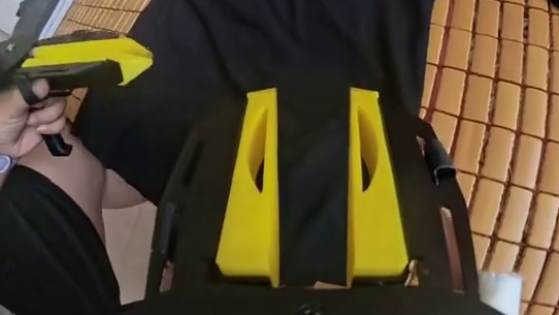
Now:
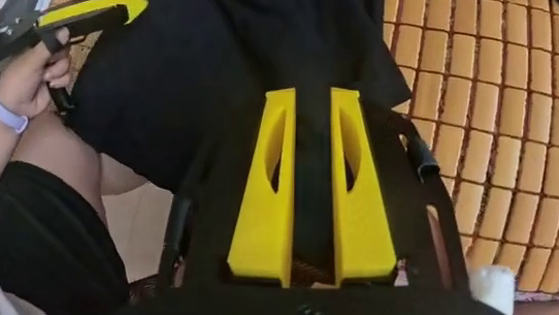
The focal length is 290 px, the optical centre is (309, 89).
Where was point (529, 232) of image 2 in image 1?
[558, 293]
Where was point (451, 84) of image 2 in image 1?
[493, 135]
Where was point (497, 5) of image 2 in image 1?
[543, 53]
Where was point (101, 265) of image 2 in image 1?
[93, 281]
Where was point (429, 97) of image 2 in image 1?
[470, 148]
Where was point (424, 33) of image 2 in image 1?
[468, 78]
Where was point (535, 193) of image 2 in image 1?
out of view
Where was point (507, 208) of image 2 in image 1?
[542, 268]
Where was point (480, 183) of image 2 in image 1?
[515, 242]
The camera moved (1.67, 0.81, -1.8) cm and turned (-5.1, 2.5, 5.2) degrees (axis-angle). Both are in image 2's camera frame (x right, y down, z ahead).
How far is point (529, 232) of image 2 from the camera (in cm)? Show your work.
In image 1: (558, 293)
Lens distortion: too large to triangulate
Depth by eye ≈ 16.1 cm
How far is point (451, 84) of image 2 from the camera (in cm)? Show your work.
In image 1: (493, 135)
Lens distortion: too large to triangulate
Depth by eye ≈ 20.8 cm
